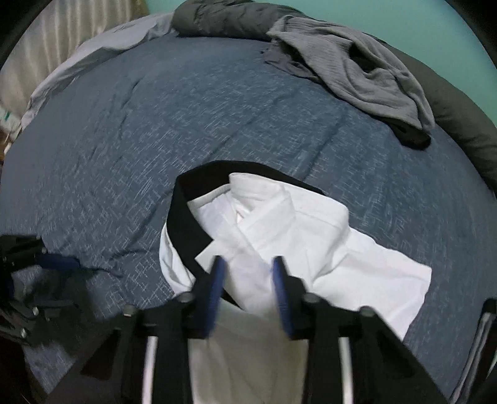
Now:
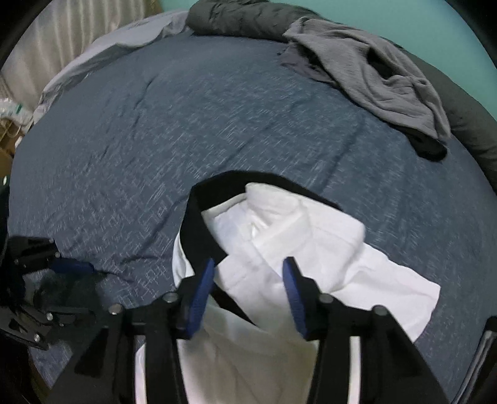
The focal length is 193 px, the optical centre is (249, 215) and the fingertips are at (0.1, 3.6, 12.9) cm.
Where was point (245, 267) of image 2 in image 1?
[231, 251]
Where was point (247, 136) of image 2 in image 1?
[230, 131]
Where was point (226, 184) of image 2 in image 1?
[210, 174]
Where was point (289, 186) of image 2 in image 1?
[272, 175]
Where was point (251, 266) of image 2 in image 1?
[236, 249]
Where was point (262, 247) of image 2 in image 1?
[246, 231]
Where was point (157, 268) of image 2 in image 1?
[146, 261]
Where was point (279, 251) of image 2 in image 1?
[263, 234]
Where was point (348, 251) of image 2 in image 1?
[334, 233]
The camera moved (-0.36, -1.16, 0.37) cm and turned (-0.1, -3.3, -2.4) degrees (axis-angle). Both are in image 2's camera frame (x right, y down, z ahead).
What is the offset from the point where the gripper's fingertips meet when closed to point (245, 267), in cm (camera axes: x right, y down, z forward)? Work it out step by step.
Match in image 1: (231, 251)
Lens distortion: small
Without the rotation = (231, 251) rotated by (0.1, 3.3, 2.4) degrees = (241, 250)
Disparity in y = 250 - 267 = -17 px
Pixels from centre = 250 - 215 = 35 px
Depth = (focal length * move down - pixels from centre * move ahead) / disparity = (193 * (-1.16) - 35 * 0.37) / (-17) = (-223.88 - 12.95) / (-17) = -236.83 / (-17) = 13.9 cm
Right of the camera = (x - centre x) * depth / focal length = (245 - 249) * 13.9 / 193 = -0.3 cm
Down from the camera = (y - centre y) * depth / focal length = (267 - 215) * 13.9 / 193 = 3.7 cm
From the fingertips = (right, down, depth) - fingertips = (-0.3, 3.7, 13.9) - (0.1, 3.6, 12.9) = (-0.4, 0.1, 1.0) cm
Would the fingertips close on that exact spot? maybe
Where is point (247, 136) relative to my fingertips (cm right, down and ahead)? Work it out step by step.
Match in image 1: (230, 131)
Lens distortion: small
Without the rotation = (230, 131) rotated by (0.1, 3.3, 2.4) degrees = (245, 130)
Disparity in y = 130 - 136 = -6 px, too small to triangulate
Depth by eye ~ 24.2 cm
Right of the camera ~ -0.4 cm
Down from the camera ~ -10.5 cm
From the fingertips = (right, down, depth) - fingertips = (-0.4, -10.5, 24.2) - (0.1, 3.6, 12.9) = (-0.5, -14.1, 11.3) cm
Would the fingertips close on that exact spot? no
